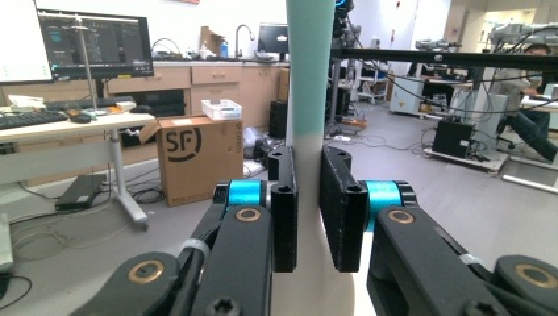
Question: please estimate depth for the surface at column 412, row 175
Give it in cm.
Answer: 239.9 cm

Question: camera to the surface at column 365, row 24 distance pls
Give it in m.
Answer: 4.679 m

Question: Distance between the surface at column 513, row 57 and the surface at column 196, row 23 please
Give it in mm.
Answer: 2820 mm

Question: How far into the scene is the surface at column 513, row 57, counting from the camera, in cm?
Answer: 79.4 cm

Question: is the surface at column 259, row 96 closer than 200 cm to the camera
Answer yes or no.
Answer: No

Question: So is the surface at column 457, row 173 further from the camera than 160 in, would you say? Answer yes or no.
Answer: No

